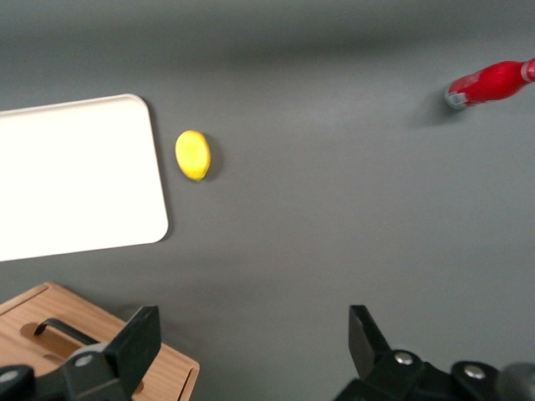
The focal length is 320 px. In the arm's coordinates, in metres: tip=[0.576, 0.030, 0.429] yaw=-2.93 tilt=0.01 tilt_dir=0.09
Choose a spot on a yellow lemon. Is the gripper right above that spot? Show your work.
Yellow lemon: pixel (192, 149)
Where the gripper would land: (269, 199)
Gap right in the image ≈ -0.127 m
Gap up in the image ≈ 0.092 m
Image right, in the arm's axes = (cos(yaw), sin(yaw)) = (cos(-2.93), sin(-2.93)) = (-0.978, -0.210)
Image up, in the arm's axes = (-sin(yaw), cos(yaw)) = (0.210, -0.978)
Move = gap right × image right + gap up × image up = -0.127 × (-0.978, -0.210) + 0.092 × (0.210, -0.978) = (0.144, -0.063) m
Goal = tip + move = (0.576, 0.030) + (0.144, -0.063) = (0.720, -0.033) m
Distance to move = √(0.144² + (-0.063)²) = 0.157 m
Lined up (within 0.02 m)? 0.157 ≥ 0.02, so no
